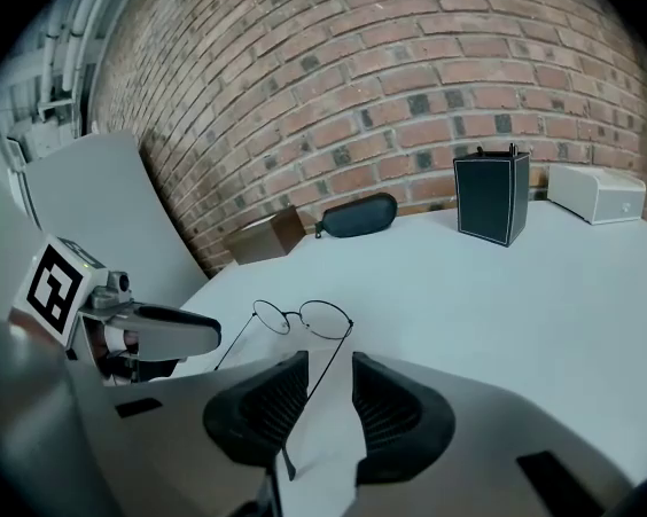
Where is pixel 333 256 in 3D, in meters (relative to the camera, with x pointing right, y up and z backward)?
(0.019, 0.005, -0.334)

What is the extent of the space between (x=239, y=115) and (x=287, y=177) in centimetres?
23.0

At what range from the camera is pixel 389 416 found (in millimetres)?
62

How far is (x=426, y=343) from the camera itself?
0.421ft

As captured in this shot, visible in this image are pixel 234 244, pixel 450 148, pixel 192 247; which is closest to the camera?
pixel 450 148

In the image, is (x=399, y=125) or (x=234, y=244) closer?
(x=399, y=125)

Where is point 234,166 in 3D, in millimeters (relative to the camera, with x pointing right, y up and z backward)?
(-274, 285, -473)

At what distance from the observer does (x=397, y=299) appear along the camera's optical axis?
0.18m

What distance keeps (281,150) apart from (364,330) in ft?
1.49

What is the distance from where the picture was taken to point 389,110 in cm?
28.6

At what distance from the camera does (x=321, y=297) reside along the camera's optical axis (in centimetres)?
23.9

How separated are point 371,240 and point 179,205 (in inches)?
33.46

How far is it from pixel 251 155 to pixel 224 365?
1.654 feet

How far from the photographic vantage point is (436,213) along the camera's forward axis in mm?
332

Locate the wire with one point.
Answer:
(326, 368)

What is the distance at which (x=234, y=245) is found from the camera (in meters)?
0.47

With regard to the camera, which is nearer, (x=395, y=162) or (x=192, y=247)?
(x=395, y=162)

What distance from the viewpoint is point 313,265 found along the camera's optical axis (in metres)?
0.33
